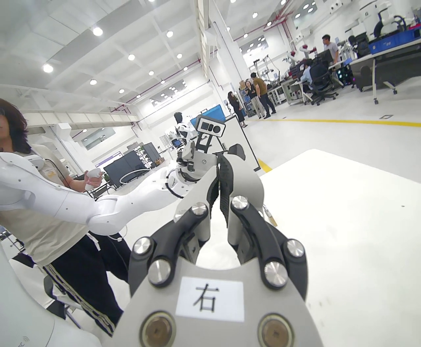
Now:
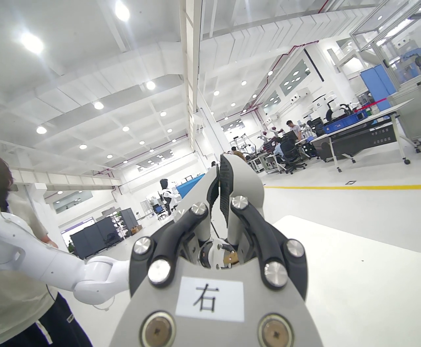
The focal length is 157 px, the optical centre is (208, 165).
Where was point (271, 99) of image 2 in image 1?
[305, 7]
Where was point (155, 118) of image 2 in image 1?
[161, 40]
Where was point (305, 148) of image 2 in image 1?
[340, 73]
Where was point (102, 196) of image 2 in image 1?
[124, 132]
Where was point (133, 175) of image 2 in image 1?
[148, 110]
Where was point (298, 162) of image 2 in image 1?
[328, 92]
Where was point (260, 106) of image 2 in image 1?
[289, 17]
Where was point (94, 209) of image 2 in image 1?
[119, 144]
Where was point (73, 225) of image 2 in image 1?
[105, 159]
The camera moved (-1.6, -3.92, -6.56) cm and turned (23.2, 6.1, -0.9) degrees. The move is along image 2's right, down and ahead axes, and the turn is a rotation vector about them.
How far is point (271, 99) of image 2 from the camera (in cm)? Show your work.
In image 1: (305, 7)
Lens distortion: too large to triangulate
Estimated depth ~ 661.6 cm
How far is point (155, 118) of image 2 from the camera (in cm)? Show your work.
In image 1: (161, 40)
Lens distortion: too large to triangulate
Estimated depth ~ 489.1 cm
